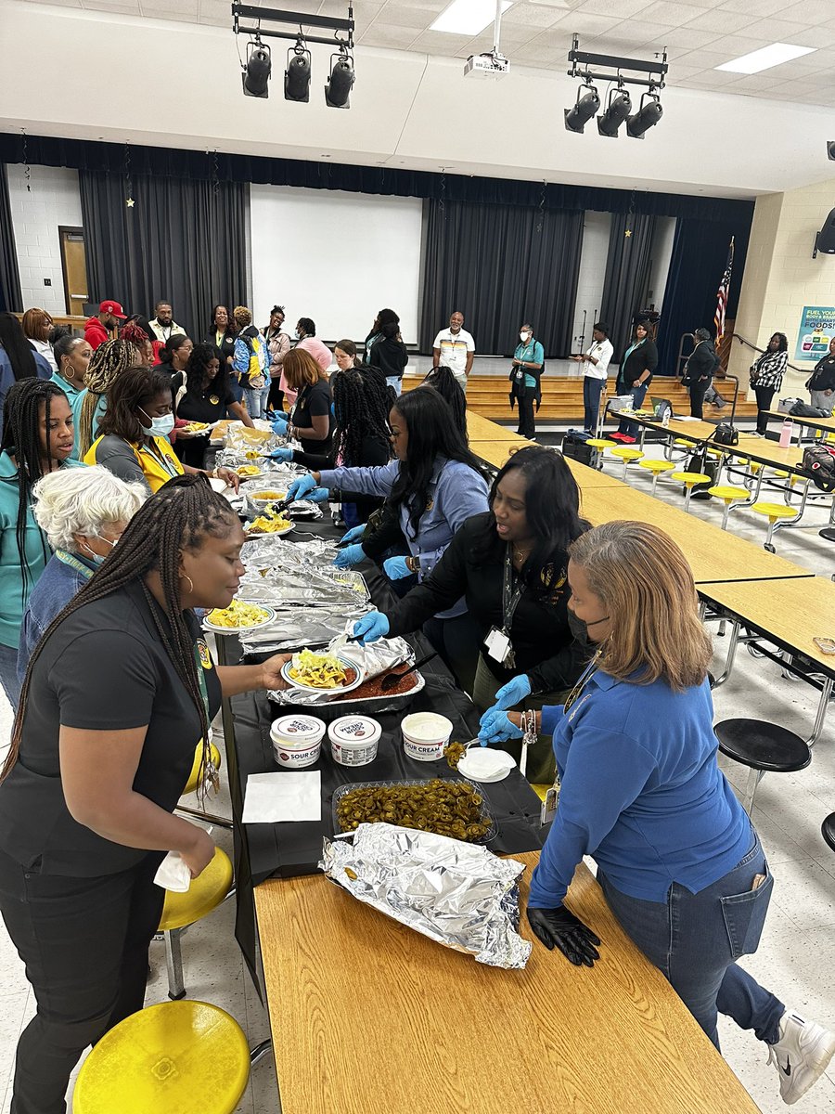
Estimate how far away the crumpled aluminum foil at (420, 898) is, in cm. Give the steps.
Endpoints: (323, 851), (530, 944)
Real size ≈ 40.5 cm
Apparent size = sqrt((530 - 323)^2 + (944 - 851)^2) = 227 px
Focal length ≈ 740 px
Depth = focal length * real size / apparent size = 740 * 40.5 / 227 = 132.0 cm
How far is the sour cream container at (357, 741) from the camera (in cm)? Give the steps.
Endpoints: (327, 733), (381, 733)
Real size ≈ 12.7 cm
Apparent size = 381 - 327 = 54 px
Depth = focal length * real size / apparent size = 740 * 12.7 / 54 = 174.0 cm
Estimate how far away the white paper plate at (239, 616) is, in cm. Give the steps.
Endpoints: (203, 628), (274, 610)
Real size ≈ 23.5 cm
Apparent size = sqrt((274 - 203)^2 + (628 - 610)^2) = 73 px
Depth = focal length * real size / apparent size = 740 * 23.5 / 73 = 238.2 cm
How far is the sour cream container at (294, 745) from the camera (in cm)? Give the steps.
Endpoints: (269, 733), (325, 733)
Real size ≈ 13.1 cm
Apparent size = 325 - 269 = 56 px
Depth = focal length * real size / apparent size = 740 * 13.1 / 56 = 173.1 cm
